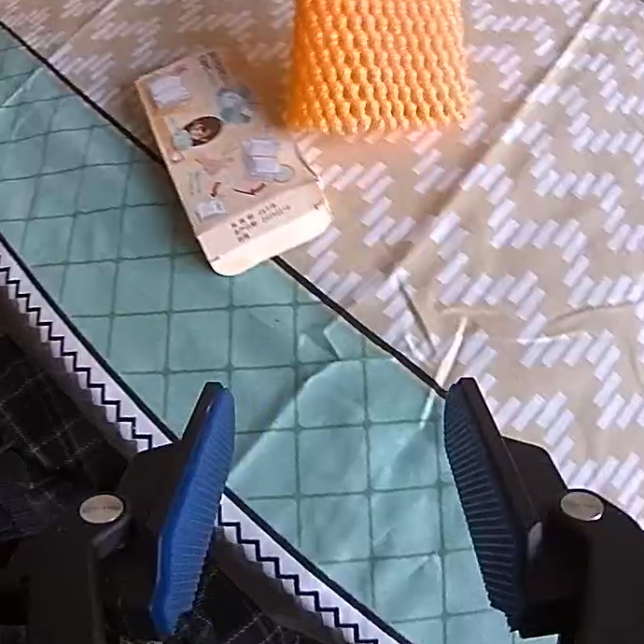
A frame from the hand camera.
[request] Where in the image do you see the table, and how far from the camera (in m)?
[reply] (618, 168), 0.253 metres
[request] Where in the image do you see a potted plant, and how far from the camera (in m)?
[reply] potted plant not visible
